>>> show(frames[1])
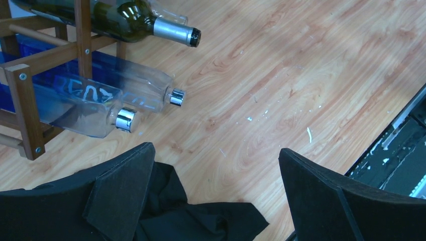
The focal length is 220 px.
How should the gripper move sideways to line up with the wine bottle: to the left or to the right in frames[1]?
left
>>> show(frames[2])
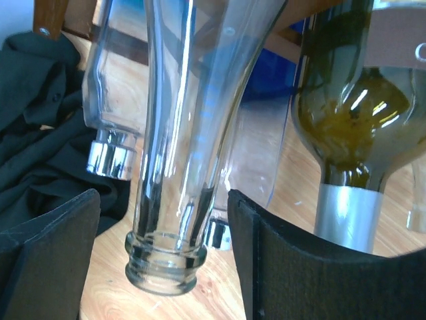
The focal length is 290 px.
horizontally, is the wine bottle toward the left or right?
right
